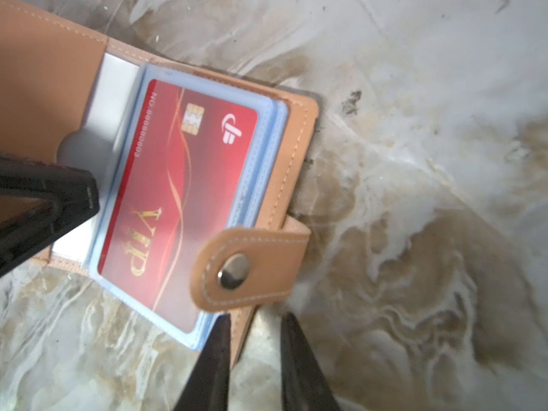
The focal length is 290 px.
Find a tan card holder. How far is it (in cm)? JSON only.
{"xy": [25, 58], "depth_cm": 11.8}
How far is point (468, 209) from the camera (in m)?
0.09
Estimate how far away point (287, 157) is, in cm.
10.2
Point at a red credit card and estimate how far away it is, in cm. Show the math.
Location: (195, 129)
Opposite edges: (142, 303), (205, 94)
Span in the image = √((205 - 142)² + (303 - 94)²) = 218 px
Real span ≈ 8.3 cm
Distance from the camera = focal length · real span / span in the image = 290 · 8.3 / 218 = 11.0 cm
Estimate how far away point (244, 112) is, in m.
0.10
